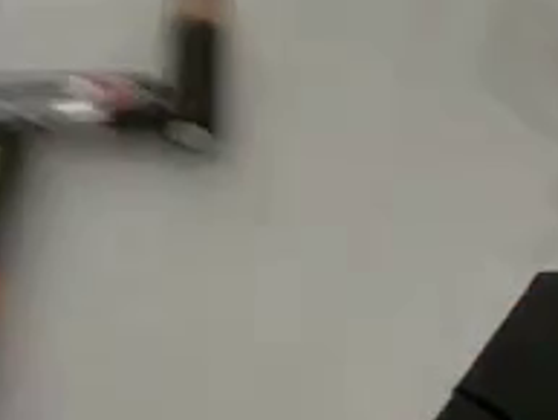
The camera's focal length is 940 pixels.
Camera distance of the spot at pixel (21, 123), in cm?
24.2 centimetres
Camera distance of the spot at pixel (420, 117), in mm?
244 millimetres
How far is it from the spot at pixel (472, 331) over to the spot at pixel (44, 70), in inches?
5.0 inches
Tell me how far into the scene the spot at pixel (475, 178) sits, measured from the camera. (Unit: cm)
23.5 centimetres
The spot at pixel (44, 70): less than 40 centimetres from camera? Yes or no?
yes
